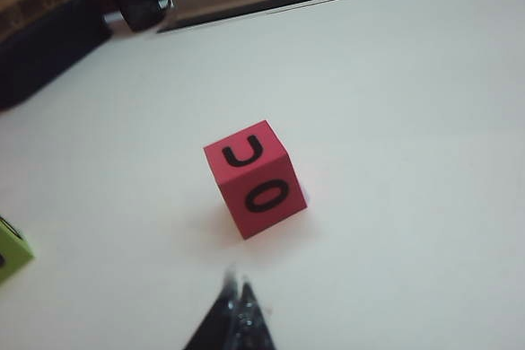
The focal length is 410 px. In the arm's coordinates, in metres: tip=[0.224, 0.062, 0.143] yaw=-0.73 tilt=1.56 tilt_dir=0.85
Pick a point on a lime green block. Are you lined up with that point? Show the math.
Lime green block: pixel (4, 247)
Spot straight below the gripper: below the picture
Offset right in the picture ≈ -0.263 m
Offset up in the picture ≈ 0.166 m
Picture right, in the arm's axes = (cos(yaw), sin(yaw)) = (cos(-0.73), sin(-0.73)) = (0.745, -0.667)
Picture up, in the arm's axes = (-sin(yaw), cos(yaw)) = (0.667, 0.745)
Move = offset right * picture right + offset up * picture up = -0.263 * (0.745, -0.667) + 0.166 * (0.667, 0.745) = (-0.085, 0.299) m
Goal = tip + move = (0.224, 0.062) + (-0.085, 0.299) = (0.139, 0.361) m
Distance to move = sqrt((-0.085)^2 + 0.299^2) = 0.311 m
Lined up (within 0.02 m)? 0.311 >= 0.02, so no
